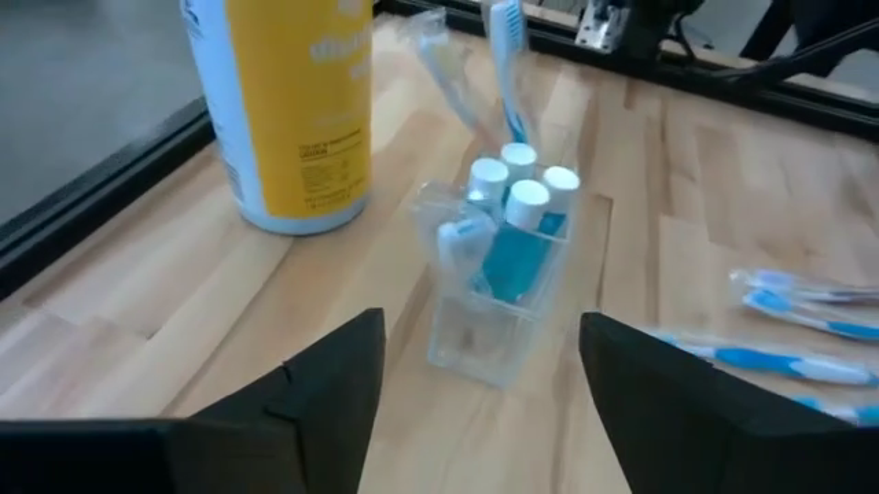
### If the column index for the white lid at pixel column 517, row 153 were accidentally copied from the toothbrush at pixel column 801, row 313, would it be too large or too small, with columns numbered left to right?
too large

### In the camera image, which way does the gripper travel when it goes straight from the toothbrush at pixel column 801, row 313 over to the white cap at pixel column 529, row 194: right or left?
left

